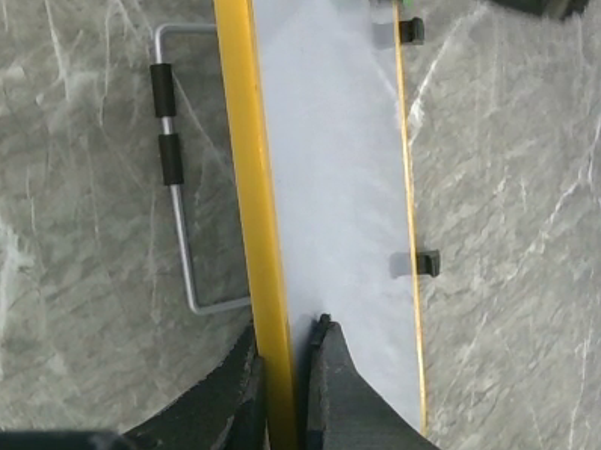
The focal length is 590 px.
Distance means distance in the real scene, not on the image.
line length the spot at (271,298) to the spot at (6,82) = 0.22m
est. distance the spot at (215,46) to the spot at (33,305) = 0.16m
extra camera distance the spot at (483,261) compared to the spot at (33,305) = 0.17m
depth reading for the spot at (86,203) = 0.29m
